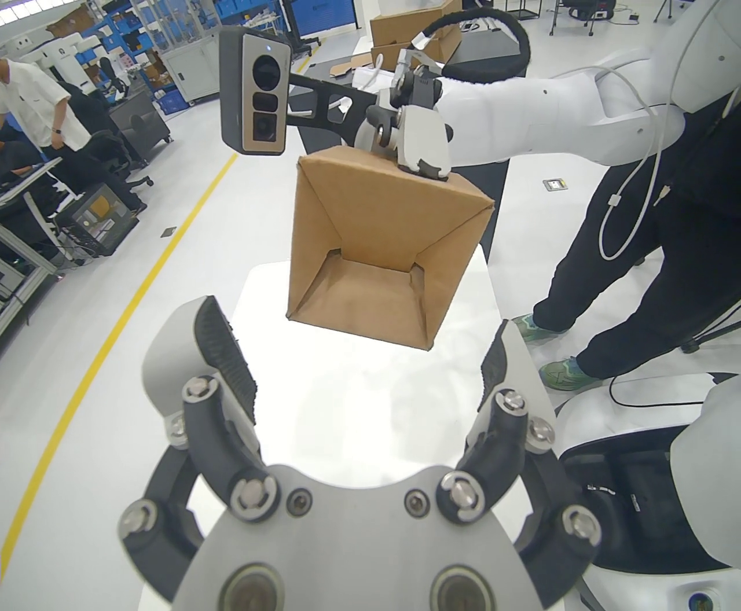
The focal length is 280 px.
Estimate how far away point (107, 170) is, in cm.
243.8
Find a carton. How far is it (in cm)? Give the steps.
Location: (377, 249)
Opposite edges: (292, 227), (465, 269)
Apparent span = √((465 − 292)² + (269 − 227)²) = 178 px
Physical span ≈ 7.8 cm
Distance from the camera = focal length × physical span / apparent span = 280 × 7.8 / 178 = 12.3 cm
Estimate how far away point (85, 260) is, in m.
2.306
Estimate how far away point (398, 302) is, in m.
0.143
